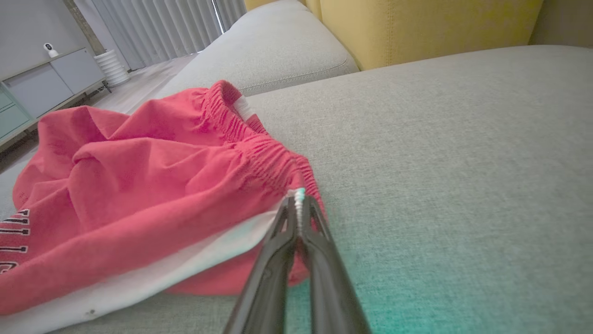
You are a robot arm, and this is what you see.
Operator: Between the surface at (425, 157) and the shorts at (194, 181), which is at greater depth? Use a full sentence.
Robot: Depth comparison of the surface at (425, 157) and the shorts at (194, 181): the farther is the surface at (425, 157).
